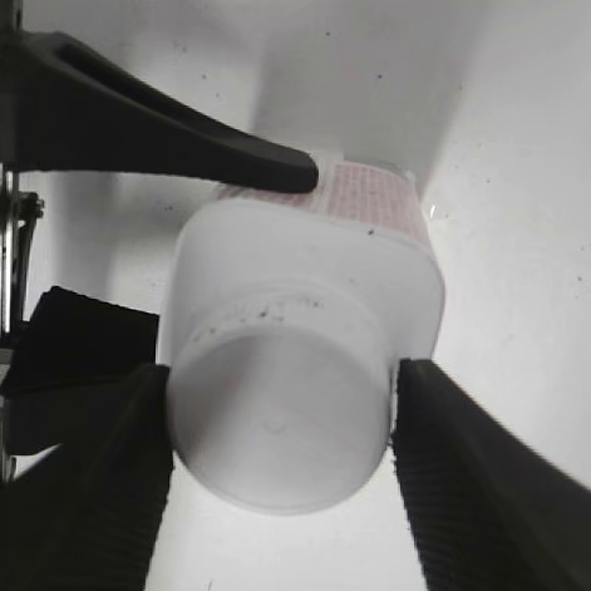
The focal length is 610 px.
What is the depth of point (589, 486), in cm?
24.8
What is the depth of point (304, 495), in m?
0.106
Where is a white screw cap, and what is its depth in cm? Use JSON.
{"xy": [279, 420], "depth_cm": 10.2}
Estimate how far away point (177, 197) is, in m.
0.210
